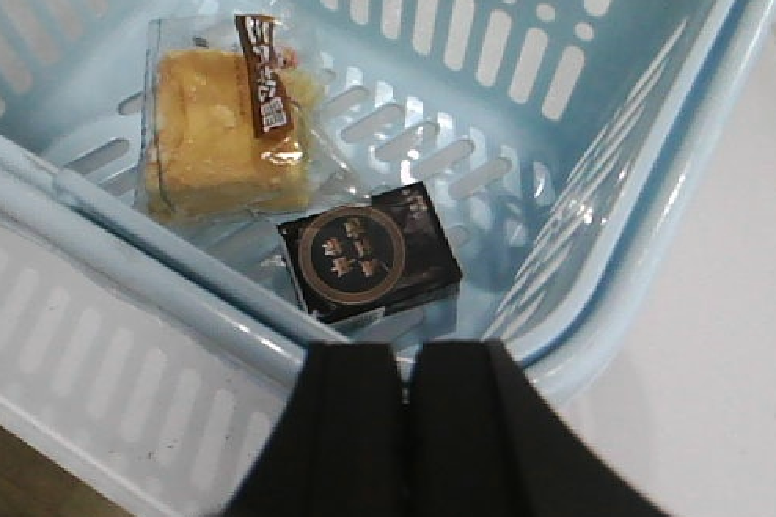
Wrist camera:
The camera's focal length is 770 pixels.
Q1. Set the gripper width for the tissue: how wide is it (centimeters)?
A1. 7.3 centimeters

Q2. How far does the camera sit from the bread (centimeters)?
A2. 35.7 centimeters

Q3. In three-dimensional space, how far apart are the tissue located at (369, 255) and the blue basket located at (680, 212) (centimeters)?
A3. 17.6 centimeters

